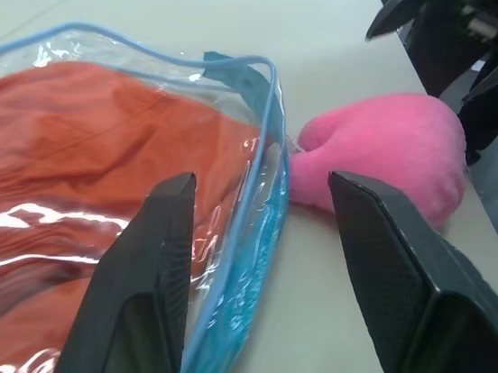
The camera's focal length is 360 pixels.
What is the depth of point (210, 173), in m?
0.188
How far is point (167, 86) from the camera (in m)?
0.263
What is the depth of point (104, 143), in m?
0.192
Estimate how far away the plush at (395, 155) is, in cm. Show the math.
Actual size ≈ 8.7 cm
Edge pixels: (297, 141), (464, 165)
Size in pixels = √((464 − 297)² + (165 − 141)²) = 169 px
Depth = focal length × actual size / size in pixels = 360 × 8.7 / 169 = 18.5 cm
